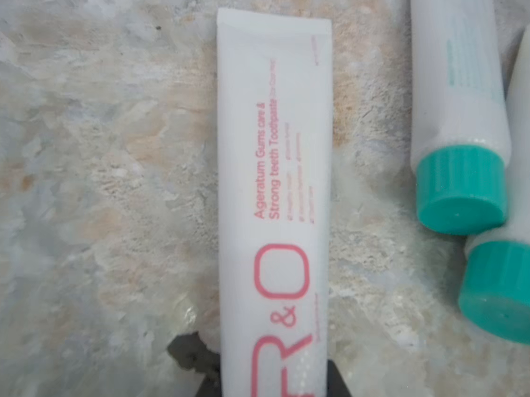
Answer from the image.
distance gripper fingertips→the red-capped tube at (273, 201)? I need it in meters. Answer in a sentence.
The red-capped tube at (273, 201) is located 0.048 m from the end effector's fingertips.
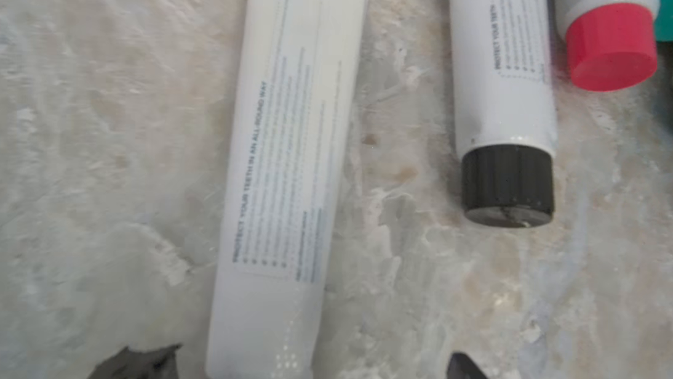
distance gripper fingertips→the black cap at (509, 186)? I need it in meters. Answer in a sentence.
The black cap at (509, 186) is located 0.072 m from the end effector's fingertips.
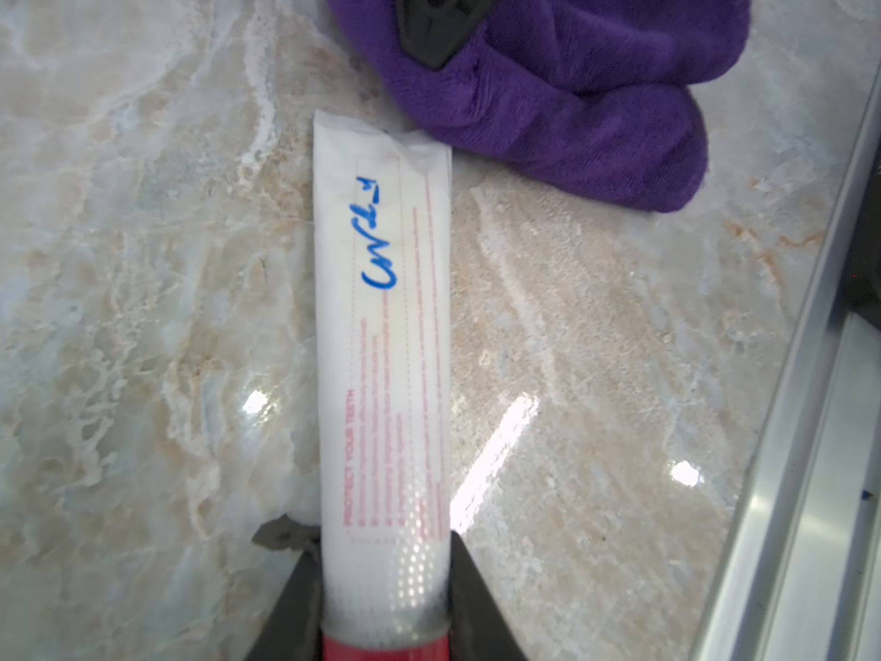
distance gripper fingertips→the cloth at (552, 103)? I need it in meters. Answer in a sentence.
The cloth at (552, 103) is located 0.141 m from the end effector's fingertips.
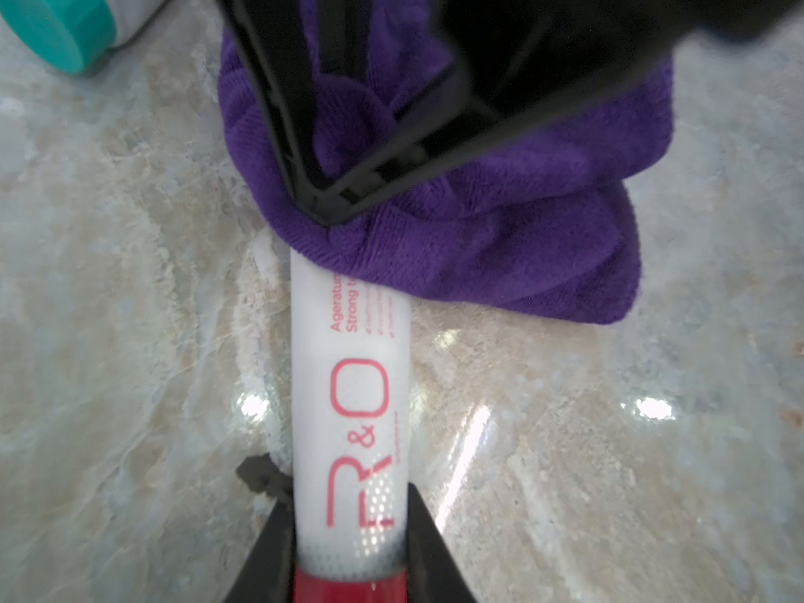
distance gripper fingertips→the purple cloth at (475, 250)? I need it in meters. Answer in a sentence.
The purple cloth at (475, 250) is located 0.075 m from the end effector's fingertips.
